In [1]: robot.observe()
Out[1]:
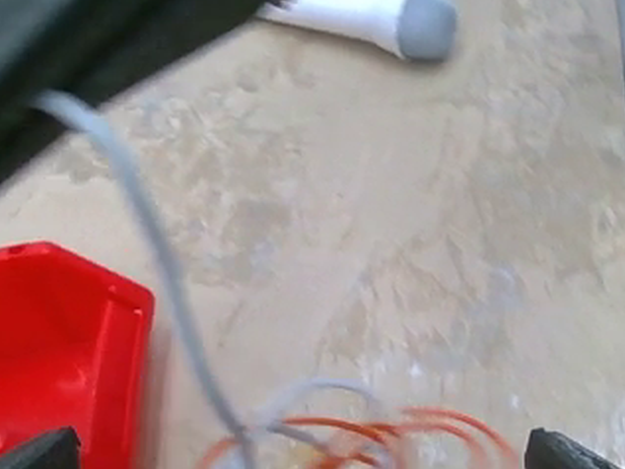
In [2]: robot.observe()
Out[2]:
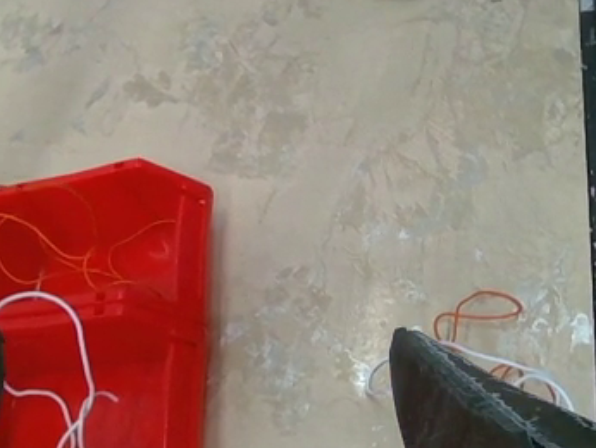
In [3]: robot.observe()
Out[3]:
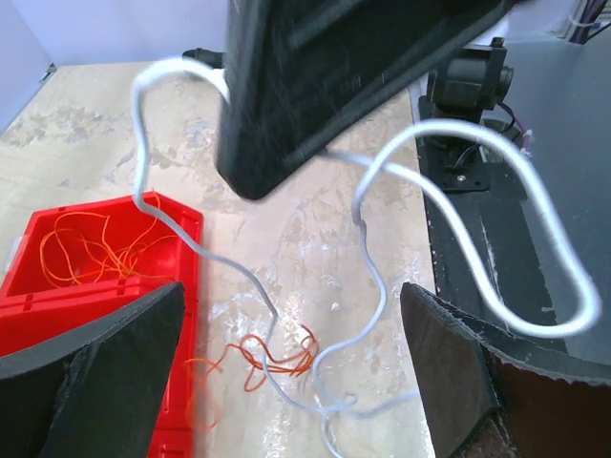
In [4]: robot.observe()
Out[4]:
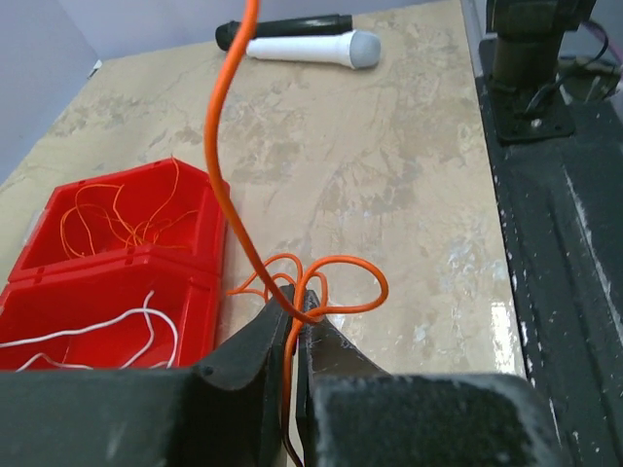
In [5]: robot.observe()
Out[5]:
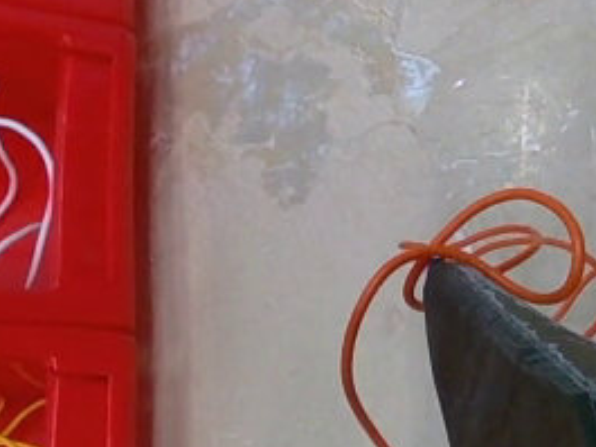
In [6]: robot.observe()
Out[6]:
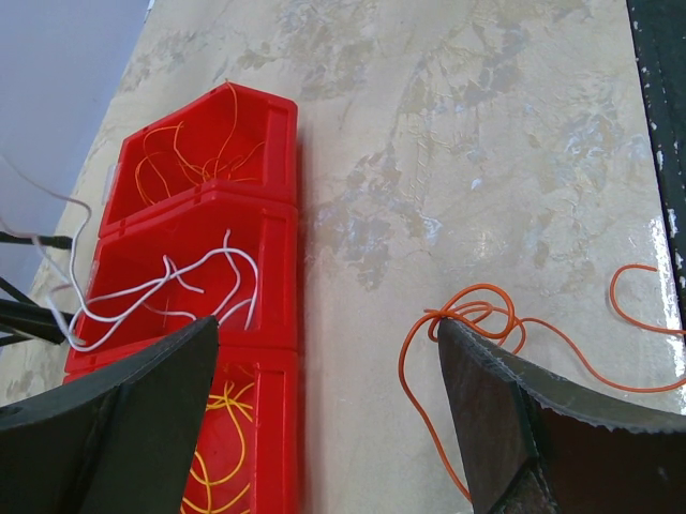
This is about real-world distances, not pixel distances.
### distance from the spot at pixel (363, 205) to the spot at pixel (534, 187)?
My estimate is 13.1 cm.

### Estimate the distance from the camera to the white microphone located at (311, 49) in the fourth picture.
Somewhere near 55.9 cm.

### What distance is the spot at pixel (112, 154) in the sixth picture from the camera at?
Its depth is about 60.5 cm.

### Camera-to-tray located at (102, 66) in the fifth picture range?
Estimated at 32.5 cm.

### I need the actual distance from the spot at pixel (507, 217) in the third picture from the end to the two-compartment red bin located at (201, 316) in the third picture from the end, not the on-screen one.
That's roughly 28.4 cm.

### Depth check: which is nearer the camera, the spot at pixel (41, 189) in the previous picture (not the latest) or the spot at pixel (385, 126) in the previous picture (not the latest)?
It looks like the spot at pixel (385, 126) in the previous picture (not the latest) is nearer.

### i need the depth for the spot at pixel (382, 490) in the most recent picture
Estimated at 25.4 cm.

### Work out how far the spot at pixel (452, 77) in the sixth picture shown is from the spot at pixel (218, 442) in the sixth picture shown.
It's about 35.4 cm.

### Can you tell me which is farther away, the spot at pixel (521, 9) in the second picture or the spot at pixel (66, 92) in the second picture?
The spot at pixel (66, 92) in the second picture is further.

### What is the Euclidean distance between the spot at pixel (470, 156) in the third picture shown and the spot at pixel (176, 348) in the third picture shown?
They're about 46.6 cm apart.

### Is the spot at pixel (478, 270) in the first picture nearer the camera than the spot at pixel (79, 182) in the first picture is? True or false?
true

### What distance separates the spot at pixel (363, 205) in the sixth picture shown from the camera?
Depth: 34.8 cm.

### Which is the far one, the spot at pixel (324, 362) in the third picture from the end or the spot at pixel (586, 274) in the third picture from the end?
the spot at pixel (586, 274) in the third picture from the end

